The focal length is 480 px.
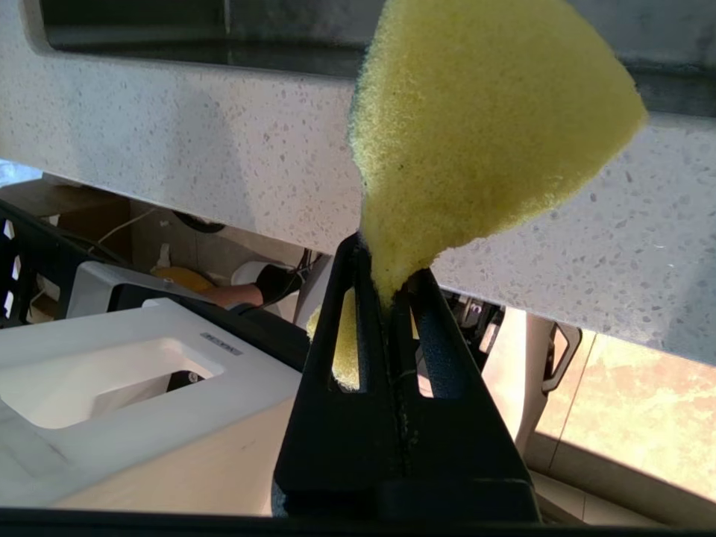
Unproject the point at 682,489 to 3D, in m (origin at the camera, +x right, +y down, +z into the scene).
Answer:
(0.714, 0.488, 1.097)

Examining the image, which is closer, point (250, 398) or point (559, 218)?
point (559, 218)

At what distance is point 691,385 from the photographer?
105.3 cm

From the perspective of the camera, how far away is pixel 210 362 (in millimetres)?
351

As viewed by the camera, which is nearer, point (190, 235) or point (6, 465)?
point (6, 465)

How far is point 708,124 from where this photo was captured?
0.634 ft

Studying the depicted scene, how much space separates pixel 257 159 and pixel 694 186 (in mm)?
220

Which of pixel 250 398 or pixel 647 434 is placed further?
pixel 647 434

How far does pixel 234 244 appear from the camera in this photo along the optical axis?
4.751ft

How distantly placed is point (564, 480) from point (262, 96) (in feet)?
4.101

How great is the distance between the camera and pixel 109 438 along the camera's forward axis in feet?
0.750

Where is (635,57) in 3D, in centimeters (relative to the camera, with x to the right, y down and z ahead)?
(20.8, -15.9, 37.2)

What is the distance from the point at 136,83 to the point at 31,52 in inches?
4.89

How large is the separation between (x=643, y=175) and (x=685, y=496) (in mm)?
1204

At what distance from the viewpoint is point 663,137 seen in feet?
0.651

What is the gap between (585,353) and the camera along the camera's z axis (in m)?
1.143

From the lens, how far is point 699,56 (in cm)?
35.0
